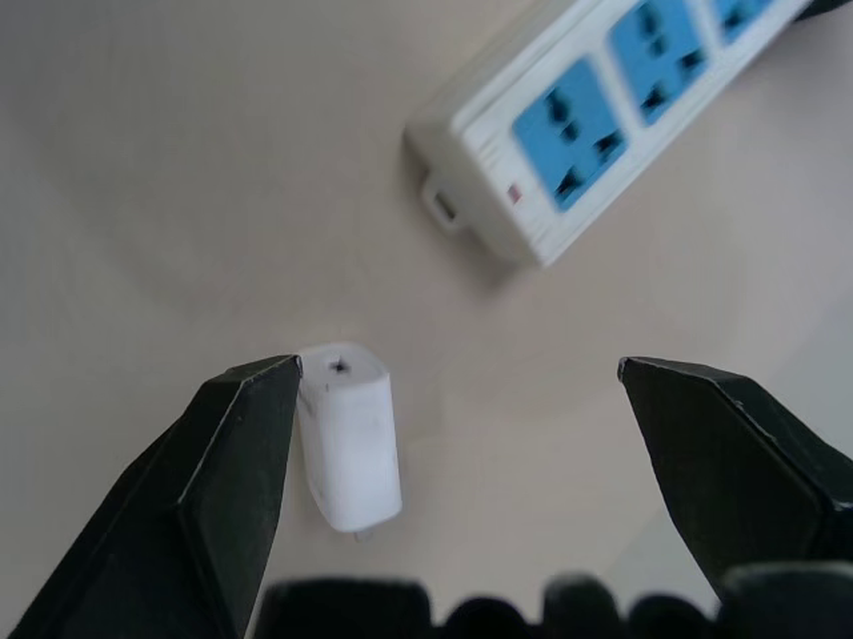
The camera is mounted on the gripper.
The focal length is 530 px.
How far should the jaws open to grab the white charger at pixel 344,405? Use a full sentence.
A grasp on the white charger at pixel 344,405 requires a jaw opening of about 1.1 inches.
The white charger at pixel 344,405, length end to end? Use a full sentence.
The object referred to as the white charger at pixel 344,405 is roughly 2.3 inches long.
